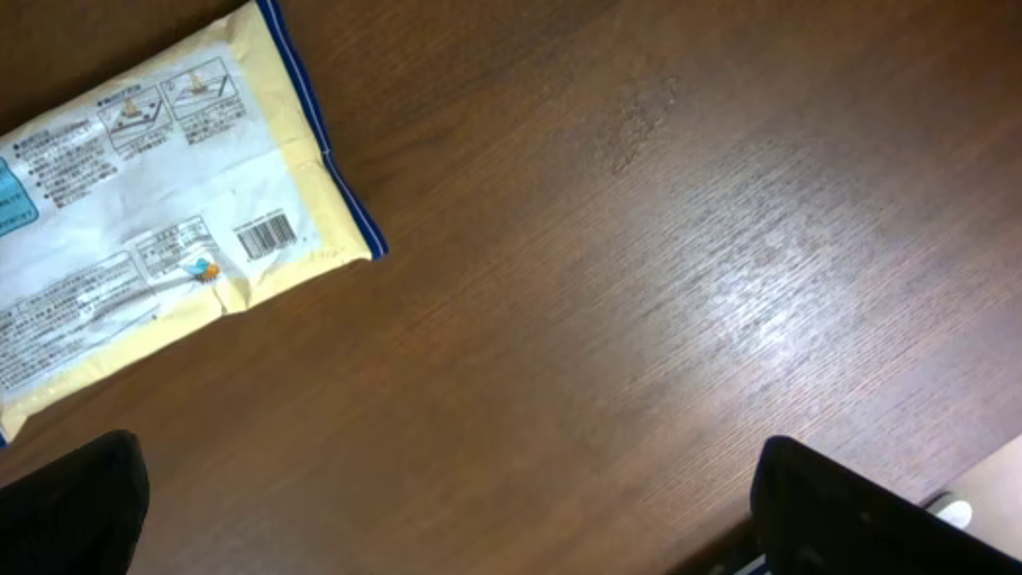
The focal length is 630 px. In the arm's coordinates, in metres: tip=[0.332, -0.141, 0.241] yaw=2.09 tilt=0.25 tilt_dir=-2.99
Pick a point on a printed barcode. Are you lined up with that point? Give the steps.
Printed barcode: at (269, 236)
Spot straight below the gripper: (406, 213)
Offset right in the image ~ -0.067 m
Offset up in the image ~ -0.007 m
Image right, in the arm's axes = (cos(yaw), sin(yaw)) = (cos(2.09), sin(2.09)) = (-0.496, 0.868)
Image up, in the arm's axes = (-sin(yaw), cos(yaw)) = (-0.868, -0.496)
Move = offset right * image right + offset up * image up = -0.067 * (-0.496, 0.868) + (-0.007) * (-0.868, -0.496) = (0.039, -0.055) m
Target = tip + move = (0.332, -0.141) + (0.039, -0.055) = (0.371, -0.196) m
Length of the move = sqrt(0.039**2 + (-0.055)**2) = 0.067 m
Lined up (within 0.02 m)? 0.067 >= 0.02, so no
